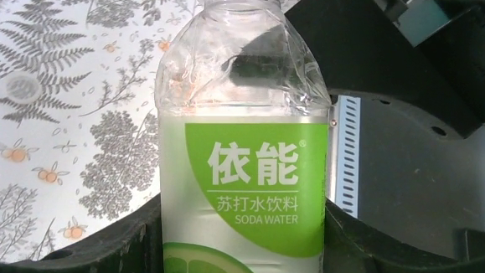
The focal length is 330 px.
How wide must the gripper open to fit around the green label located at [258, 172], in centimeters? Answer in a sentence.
A grasp on the green label located at [258, 172] requires a jaw opening of about 3.8cm.
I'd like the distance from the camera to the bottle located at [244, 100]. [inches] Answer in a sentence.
Measured from the camera, the bottle located at [244, 100] is 3.7in away.
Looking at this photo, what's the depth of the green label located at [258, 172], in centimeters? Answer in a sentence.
The range from the camera to the green label located at [258, 172] is 9.3cm.
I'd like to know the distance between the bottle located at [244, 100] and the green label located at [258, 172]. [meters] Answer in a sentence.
The estimated distance from the green label located at [258, 172] to the bottle located at [244, 100] is 0.021m.
